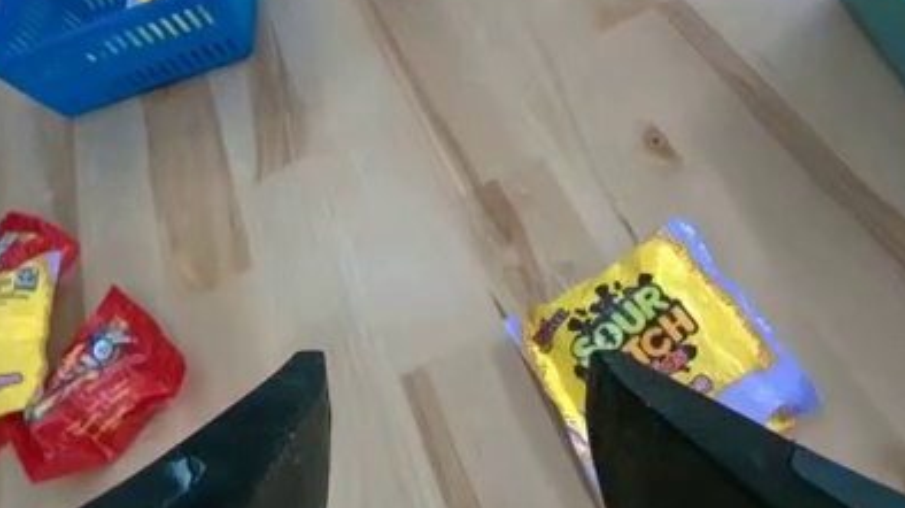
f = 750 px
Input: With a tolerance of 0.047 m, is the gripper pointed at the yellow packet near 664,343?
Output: No.
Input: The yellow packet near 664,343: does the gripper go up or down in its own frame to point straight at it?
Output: Down.
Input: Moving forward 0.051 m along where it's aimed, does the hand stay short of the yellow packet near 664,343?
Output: Yes.
